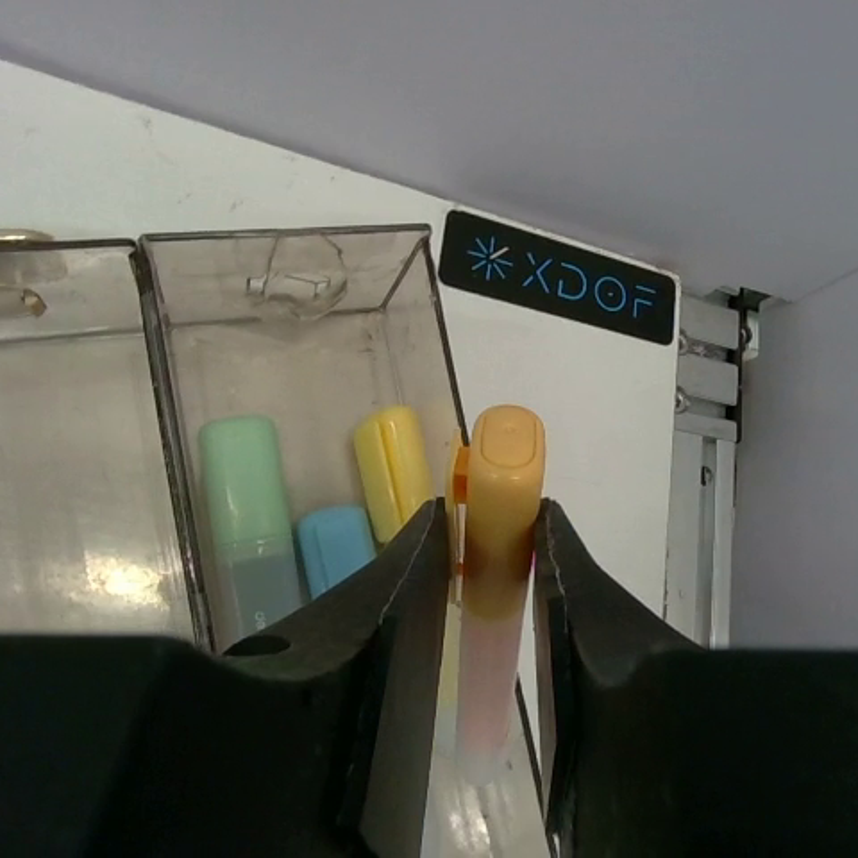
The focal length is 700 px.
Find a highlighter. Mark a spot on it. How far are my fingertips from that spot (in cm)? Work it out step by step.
Where the fingertips would meet: pixel (492, 517), depth ≈ 14.9 cm
Highlighter: pixel (242, 465), depth ≈ 22.5 cm
Forward = object depth - fingertip depth = 22.5 - 14.9 = 7.6 cm
Right of the fingertips ≈ -8.4 cm
Down from the fingertips ≈ -0.8 cm
Total distance = √(forward² + right² + down²) = √(7.6² + (-8.4)² + (-0.8)²) = 11.4 cm
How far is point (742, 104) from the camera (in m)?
0.23
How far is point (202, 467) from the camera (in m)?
0.22
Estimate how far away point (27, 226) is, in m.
0.23
